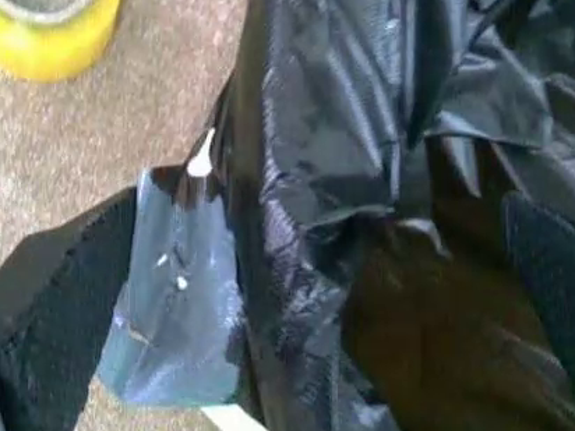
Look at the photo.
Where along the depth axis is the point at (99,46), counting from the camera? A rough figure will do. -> 0.35 m
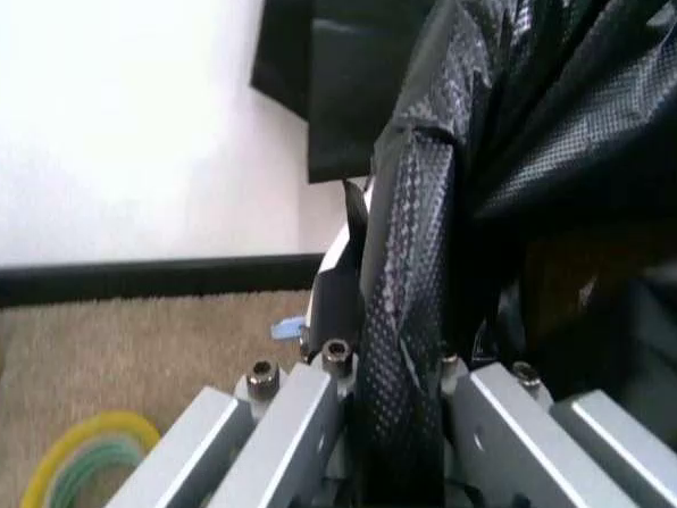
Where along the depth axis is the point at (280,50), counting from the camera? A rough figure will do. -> 0.34 m
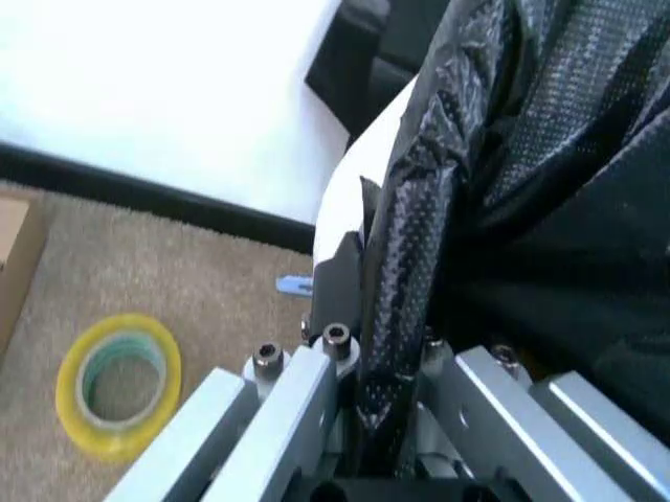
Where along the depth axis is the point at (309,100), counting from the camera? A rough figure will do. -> 0.42 m
